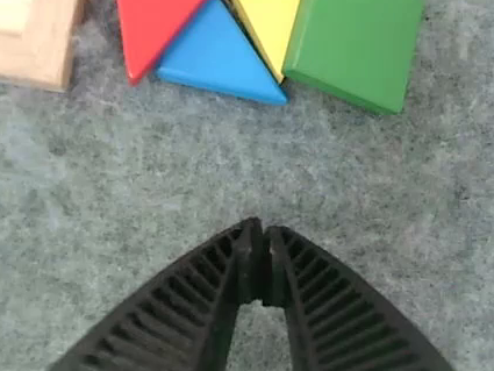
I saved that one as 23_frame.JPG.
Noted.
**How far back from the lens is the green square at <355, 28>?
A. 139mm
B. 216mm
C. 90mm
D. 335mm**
A

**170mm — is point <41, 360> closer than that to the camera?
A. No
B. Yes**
B

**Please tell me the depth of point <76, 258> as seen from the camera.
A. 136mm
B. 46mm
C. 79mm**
A

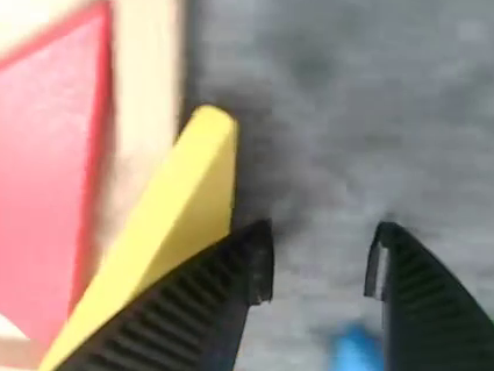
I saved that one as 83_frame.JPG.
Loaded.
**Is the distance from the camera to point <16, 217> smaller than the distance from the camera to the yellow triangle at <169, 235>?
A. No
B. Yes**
A

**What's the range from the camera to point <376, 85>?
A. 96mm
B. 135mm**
A

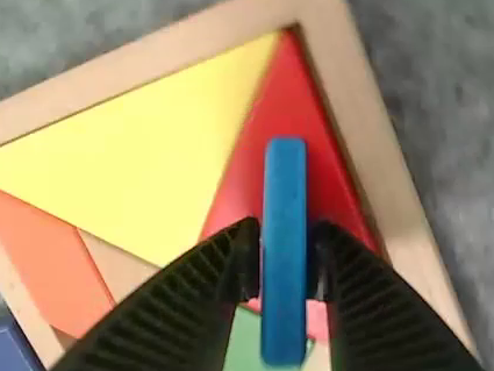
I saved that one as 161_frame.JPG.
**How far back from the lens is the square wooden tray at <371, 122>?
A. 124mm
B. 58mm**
A

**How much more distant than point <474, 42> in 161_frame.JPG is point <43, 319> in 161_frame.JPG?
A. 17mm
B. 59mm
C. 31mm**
B

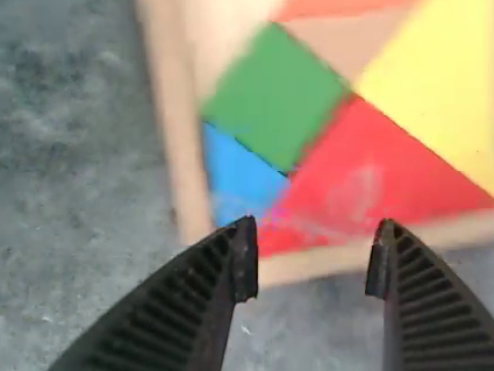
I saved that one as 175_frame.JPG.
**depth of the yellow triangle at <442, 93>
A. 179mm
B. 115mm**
A

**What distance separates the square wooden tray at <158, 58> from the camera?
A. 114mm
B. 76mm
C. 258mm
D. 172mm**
D

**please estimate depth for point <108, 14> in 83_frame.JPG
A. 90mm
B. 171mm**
A

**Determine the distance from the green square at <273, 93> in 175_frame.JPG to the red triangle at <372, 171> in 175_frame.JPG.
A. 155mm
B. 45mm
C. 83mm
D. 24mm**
B

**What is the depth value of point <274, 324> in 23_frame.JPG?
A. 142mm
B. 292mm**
A

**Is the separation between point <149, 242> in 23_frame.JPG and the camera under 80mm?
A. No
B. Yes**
A

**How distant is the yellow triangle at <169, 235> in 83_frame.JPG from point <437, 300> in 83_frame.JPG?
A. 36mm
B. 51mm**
B

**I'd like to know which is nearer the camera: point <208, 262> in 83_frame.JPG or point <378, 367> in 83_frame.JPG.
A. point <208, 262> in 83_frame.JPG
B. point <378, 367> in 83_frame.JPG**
A

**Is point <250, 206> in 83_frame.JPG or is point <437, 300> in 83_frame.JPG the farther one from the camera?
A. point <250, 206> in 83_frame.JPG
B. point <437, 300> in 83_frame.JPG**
A

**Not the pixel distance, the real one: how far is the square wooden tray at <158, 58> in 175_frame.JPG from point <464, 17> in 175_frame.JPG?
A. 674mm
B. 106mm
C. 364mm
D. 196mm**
B

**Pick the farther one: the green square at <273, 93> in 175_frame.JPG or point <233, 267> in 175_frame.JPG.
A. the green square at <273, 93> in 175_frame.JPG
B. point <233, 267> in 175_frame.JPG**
A

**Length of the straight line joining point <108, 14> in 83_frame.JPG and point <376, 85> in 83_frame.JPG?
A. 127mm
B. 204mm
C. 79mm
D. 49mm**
D

